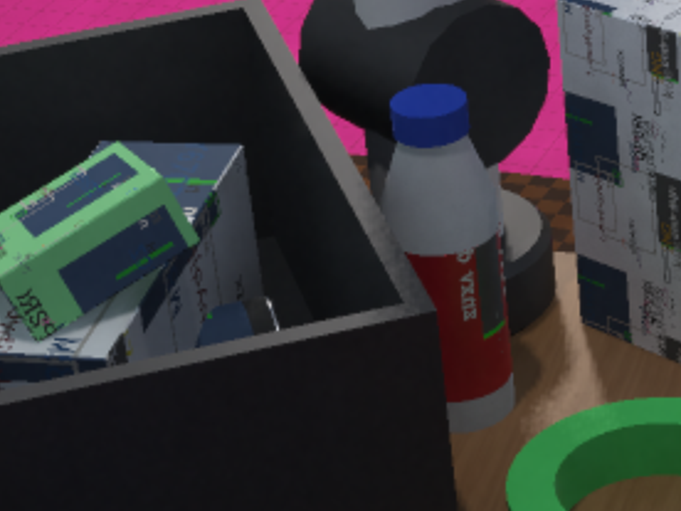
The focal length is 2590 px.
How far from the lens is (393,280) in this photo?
926mm

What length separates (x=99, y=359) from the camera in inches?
37.06

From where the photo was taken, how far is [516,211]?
113.9 cm

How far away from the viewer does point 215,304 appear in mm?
1055

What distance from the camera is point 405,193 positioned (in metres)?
1.009

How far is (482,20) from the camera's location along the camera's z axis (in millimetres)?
1049

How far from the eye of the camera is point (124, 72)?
1154 mm
